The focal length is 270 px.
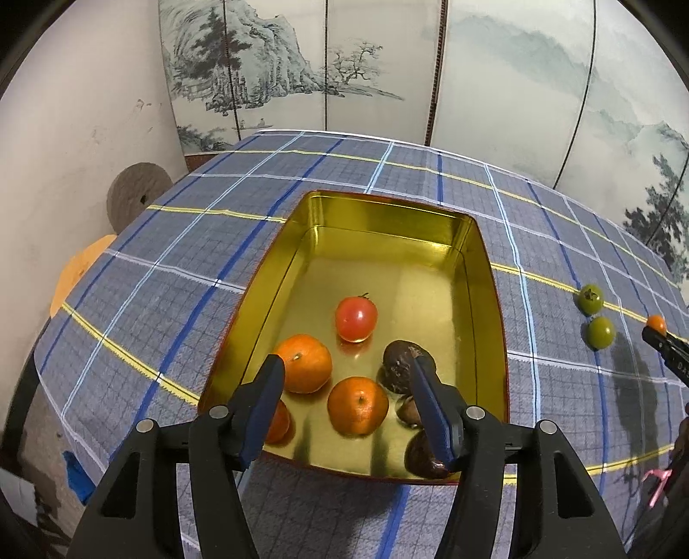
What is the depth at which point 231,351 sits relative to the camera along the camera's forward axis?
156mm

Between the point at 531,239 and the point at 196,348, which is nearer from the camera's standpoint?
the point at 196,348

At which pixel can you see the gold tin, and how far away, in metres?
(482, 257), 0.208 metres

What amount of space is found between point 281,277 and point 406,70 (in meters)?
0.849

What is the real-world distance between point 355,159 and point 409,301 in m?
0.315

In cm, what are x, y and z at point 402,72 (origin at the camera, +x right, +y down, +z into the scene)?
(19.1, -72.3, 63.7)

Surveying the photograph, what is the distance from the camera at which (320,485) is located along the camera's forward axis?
5.34 inches

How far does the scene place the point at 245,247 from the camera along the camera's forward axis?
10.79 inches

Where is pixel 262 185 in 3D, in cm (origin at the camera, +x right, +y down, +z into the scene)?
(-12.5, -15.8, 36.2)

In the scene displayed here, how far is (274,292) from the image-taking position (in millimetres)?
225

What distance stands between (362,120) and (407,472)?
1.076 m

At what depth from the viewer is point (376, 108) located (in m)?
0.801

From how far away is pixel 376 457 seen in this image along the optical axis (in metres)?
0.148

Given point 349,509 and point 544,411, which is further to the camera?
point 544,411

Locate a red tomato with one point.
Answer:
[356, 318]

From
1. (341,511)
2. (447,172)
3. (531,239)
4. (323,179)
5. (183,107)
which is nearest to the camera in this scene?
(341,511)

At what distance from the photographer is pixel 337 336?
20.7 centimetres

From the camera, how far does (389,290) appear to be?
0.780 ft

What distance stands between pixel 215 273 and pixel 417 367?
225 millimetres
